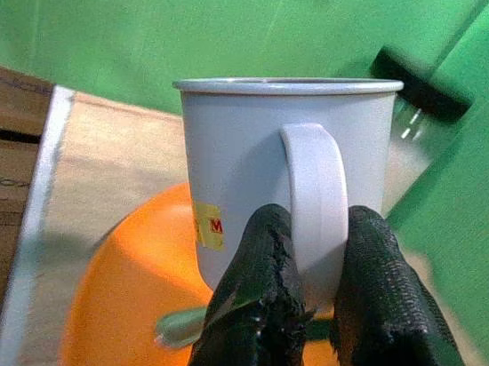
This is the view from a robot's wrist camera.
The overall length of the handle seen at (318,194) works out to 4.7cm.
